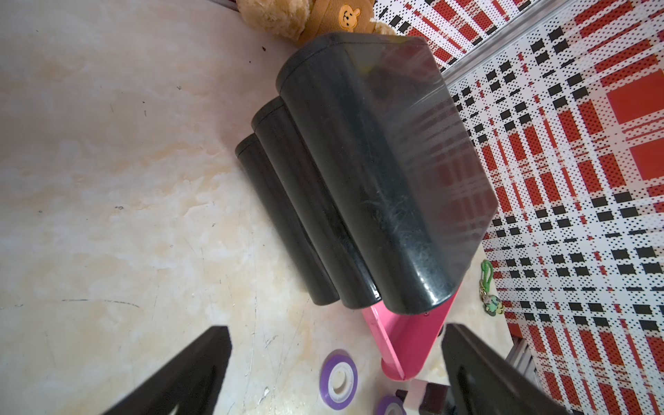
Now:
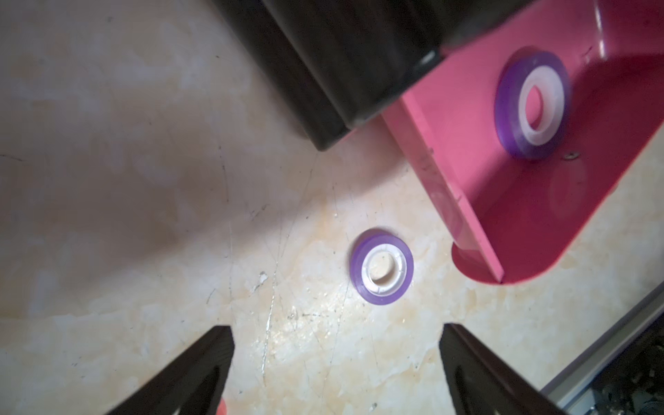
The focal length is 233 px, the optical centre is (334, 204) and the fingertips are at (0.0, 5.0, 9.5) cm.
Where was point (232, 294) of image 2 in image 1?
[245, 407]
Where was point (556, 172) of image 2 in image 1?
[421, 320]
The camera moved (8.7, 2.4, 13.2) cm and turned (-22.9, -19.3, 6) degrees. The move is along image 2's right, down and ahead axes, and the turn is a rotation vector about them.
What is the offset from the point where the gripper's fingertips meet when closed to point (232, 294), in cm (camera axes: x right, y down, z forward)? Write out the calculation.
Match in image 1: (245, 407)
Lens distortion: small
With the camera's turn undone = (245, 407) rotated by (22.9, 19.3, -6) degrees = (349, 277)
Parallax in x = 349 - 232 = 117 px
Pixels from centre = 349 - 334 = 15 px
Depth = (focal length * move right - pixels from centre * move ahead) / parallax = (233 * 8.7 - 15 * 13.2) / 117 = (2027.1 - 198) / 117 = 1829.1 / 117 = 15.6 cm
Right of the camera ≈ -6.8 cm
Down from the camera ≈ 5.6 cm
Offset = (right, down, depth) - fingertips = (-6.8, 5.6, 15.6) - (0.0, 5.0, 9.5) = (-6.8, 0.6, 6.1) cm
If I closed now, would that point be between the fingertips? no
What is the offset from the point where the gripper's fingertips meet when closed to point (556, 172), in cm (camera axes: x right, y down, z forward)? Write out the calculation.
Match in image 1: (421, 320)
Lens distortion: small, but non-square pixels can throw off triangulation
Depth by eye ≈ 12.7 cm
Right of the camera = (x - centre x) * depth / focal length = (556 - 334) * 12.7 / 233 = 12.1 cm
Down from the camera = (y - centre y) * depth / focal length = (172 - 204) * 12.7 / 233 = -1.7 cm
Offset = (right, down, depth) - fingertips = (12.1, -1.7, 12.7) - (0.0, 5.0, 9.5) = (12.1, -6.7, 3.2) cm
If I closed now, would that point be between the fingertips? no
